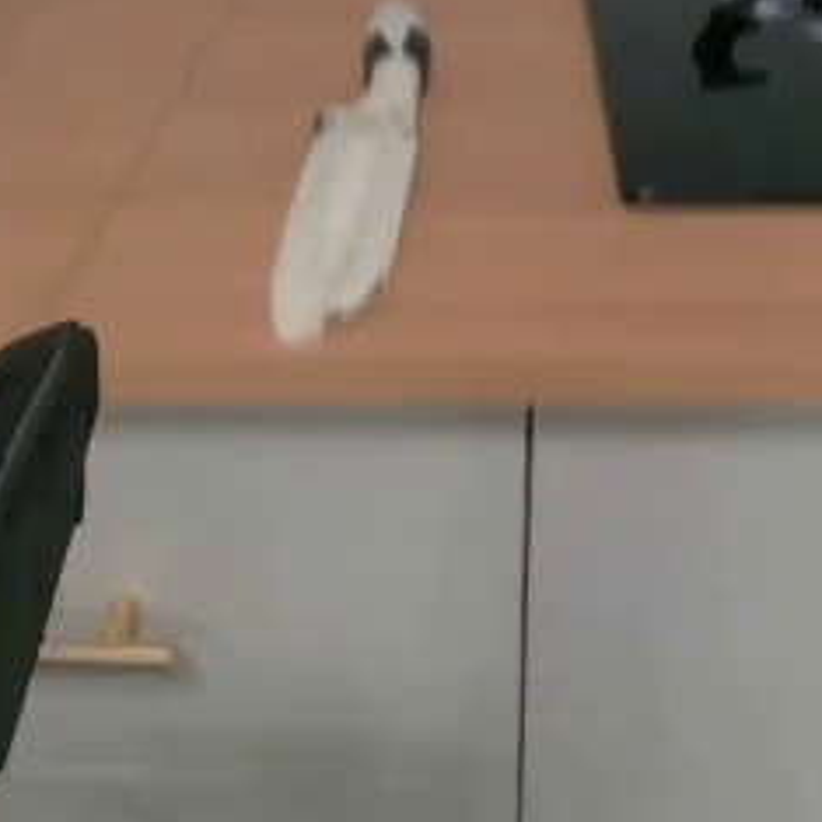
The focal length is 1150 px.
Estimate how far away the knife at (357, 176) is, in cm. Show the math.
True size ≈ 4.2 cm
Edges: (304, 161), (411, 192)
Apparent size = √((411 − 304)² + (192 − 161)²) = 111 px
Depth = focal length × true size ÷ apparent size = 1150 × 4.2 ÷ 111 = 43.5 cm
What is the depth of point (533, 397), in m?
0.369
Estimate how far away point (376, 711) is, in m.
0.522
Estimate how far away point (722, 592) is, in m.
0.460
